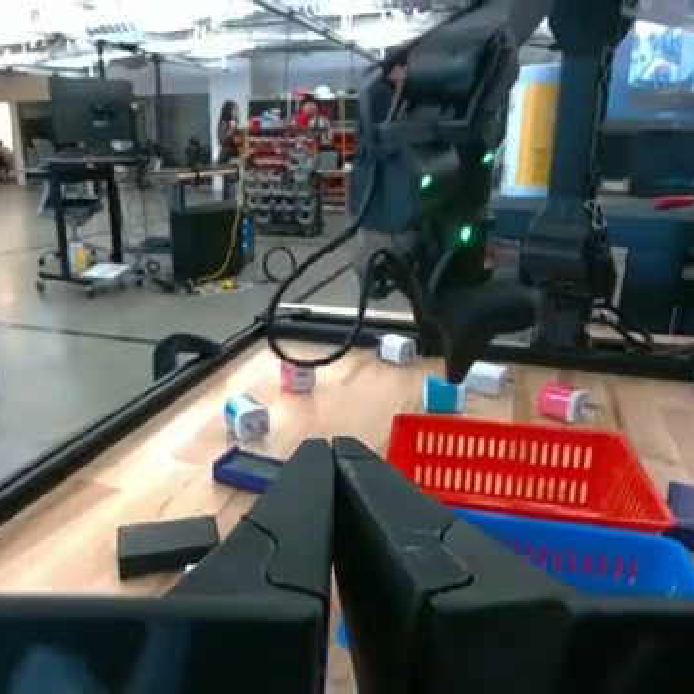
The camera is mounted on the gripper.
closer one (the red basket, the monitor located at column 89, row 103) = red basket
